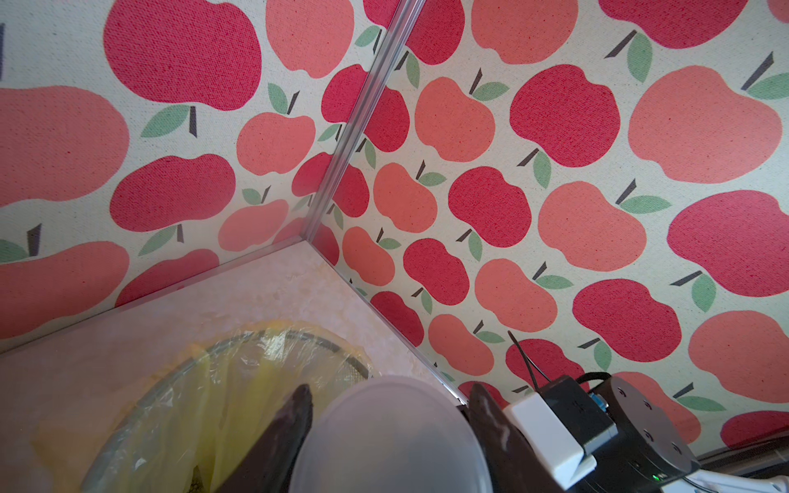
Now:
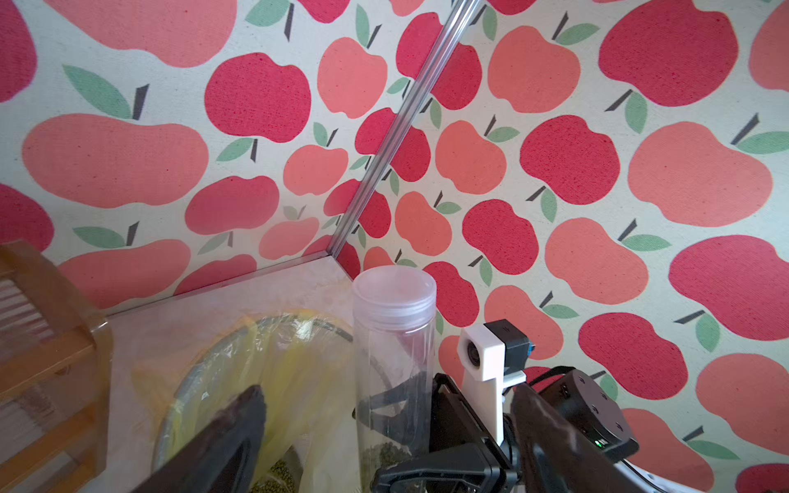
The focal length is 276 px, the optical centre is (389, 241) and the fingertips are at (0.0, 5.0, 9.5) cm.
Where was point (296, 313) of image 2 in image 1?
[262, 329]
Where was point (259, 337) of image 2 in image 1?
[214, 368]
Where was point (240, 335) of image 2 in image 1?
[185, 372]
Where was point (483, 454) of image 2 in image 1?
out of view
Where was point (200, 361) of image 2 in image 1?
[123, 423]
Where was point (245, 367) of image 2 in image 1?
[198, 409]
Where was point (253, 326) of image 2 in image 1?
[203, 356]
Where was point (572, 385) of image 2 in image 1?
[613, 403]
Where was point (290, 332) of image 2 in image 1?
[256, 354]
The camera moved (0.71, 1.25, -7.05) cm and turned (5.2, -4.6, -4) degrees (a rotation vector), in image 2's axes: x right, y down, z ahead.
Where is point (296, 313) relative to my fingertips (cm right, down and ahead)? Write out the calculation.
In image 1: (262, 329)
Lens distortion: small
With the camera's turn undone = (262, 329) rotated by (-5.2, 4.6, 4) degrees = (278, 345)
Shift in y = 345 - 313 = 32 px
Pixels from centre = 345 - 241 = 104 px
Depth = (focal length * move down - pixels from centre * move ahead) / shift = (276 * 1.25 - 104 * (-7.05)) / 32 = (345 - (-733.2)) / 32 = 1078.2 / 32 = 33.7 cm
Right of the camera ~ -11.4 cm
Down from the camera ~ 8.3 cm
From the fingertips = (right, down, depth) - fingertips = (-11.4, 8.3, 33.7) - (0.0, 5.0, 9.5) = (-11.4, 3.3, 24.2) cm
Would closing now pinch that exact spot? no
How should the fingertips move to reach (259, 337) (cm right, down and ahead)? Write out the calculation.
In image 1: (214, 368)
Lens distortion: small
With the camera's turn undone = (214, 368) rotated by (-5.2, 4.6, 4) degrees = (228, 381)
Shift in y = 381 - 337 = 44 px
Pixels from centre = 381 - 241 = 140 px
Depth = (focal length * move down - pixels from centre * move ahead) / shift = (276 * 1.25 - 140 * (-7.05)) / 44 = (345 - (-987)) / 44 = 1332 / 44 = 30.3 cm
Right of the camera ~ -14.3 cm
Down from the camera ~ 9.9 cm
From the fingertips = (right, down, depth) - fingertips = (-14.3, 9.9, 30.3) - (0.0, 5.0, 9.5) = (-14.3, 4.9, 20.8) cm
Would closing now pinch that exact spot? no
